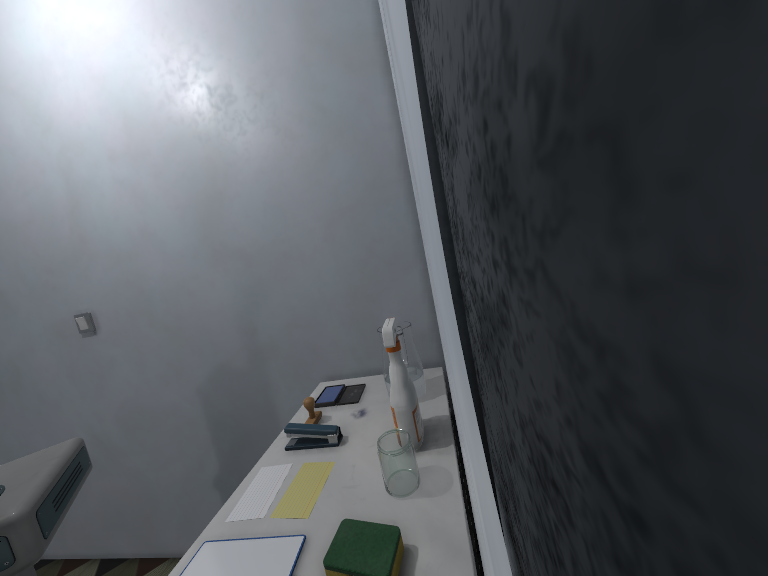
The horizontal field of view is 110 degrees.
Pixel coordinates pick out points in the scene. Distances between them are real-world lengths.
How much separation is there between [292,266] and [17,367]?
1502 mm

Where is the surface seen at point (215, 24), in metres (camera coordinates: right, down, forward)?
(-0.587, -0.917, 0.943)

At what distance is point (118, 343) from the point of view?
1.188 metres

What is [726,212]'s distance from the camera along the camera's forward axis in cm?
9.2

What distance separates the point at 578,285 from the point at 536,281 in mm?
75

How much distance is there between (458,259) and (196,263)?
1.008 metres

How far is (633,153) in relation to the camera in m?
0.125

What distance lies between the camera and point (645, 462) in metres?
0.155

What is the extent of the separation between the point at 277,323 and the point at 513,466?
880 millimetres

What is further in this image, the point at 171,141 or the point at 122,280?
the point at 122,280

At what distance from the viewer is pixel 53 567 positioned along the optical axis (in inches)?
54.72

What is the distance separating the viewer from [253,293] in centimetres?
106.0

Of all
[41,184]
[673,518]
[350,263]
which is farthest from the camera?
[41,184]

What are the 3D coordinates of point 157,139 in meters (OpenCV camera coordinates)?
(-0.863, -0.566, 1.032)

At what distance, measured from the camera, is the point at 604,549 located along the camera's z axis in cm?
22.6

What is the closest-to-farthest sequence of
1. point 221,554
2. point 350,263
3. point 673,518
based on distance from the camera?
point 673,518 < point 221,554 < point 350,263

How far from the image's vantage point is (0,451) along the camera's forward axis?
138.8 cm

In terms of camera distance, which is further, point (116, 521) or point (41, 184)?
point (116, 521)

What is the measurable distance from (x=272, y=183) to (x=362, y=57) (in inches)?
20.22

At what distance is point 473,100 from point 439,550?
2.027 ft

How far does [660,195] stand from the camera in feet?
0.377

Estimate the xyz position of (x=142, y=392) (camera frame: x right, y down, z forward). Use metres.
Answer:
(-1.073, 0.465, 1.204)
